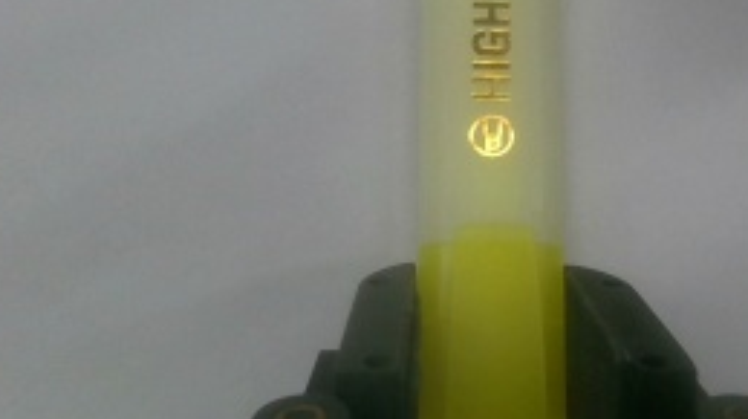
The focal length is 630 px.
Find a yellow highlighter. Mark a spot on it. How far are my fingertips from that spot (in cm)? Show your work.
Where the fingertips would meet: at (484, 322), depth ≈ 11.4 cm
Yellow highlighter: at (492, 405), depth ≈ 8.2 cm
Forward = object depth - fingertip depth = 8.2 - 11.4 = -3.2 cm
Right of the fingertips ≈ -0.2 cm
Down from the fingertips ≈ 0.9 cm
Distance = √(forward² + right² + down²) = √((-3.2)² + (-0.2)² + 0.9²) = 3.3 cm
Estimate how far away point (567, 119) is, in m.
0.119
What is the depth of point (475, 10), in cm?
9.4
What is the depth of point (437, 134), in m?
0.091
